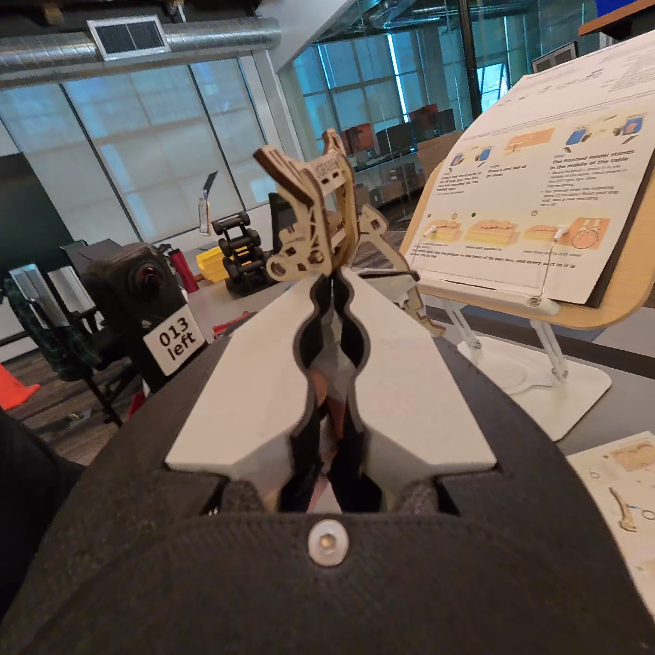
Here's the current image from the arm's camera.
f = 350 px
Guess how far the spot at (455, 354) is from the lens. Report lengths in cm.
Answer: 8.9 centimetres
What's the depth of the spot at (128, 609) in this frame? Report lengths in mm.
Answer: 46 millimetres
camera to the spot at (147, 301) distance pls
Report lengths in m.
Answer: 0.207 metres
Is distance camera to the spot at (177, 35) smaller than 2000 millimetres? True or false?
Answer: false
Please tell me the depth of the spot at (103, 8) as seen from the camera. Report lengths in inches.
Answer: 137.0 inches
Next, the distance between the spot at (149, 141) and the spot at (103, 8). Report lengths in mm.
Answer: 1334 millimetres
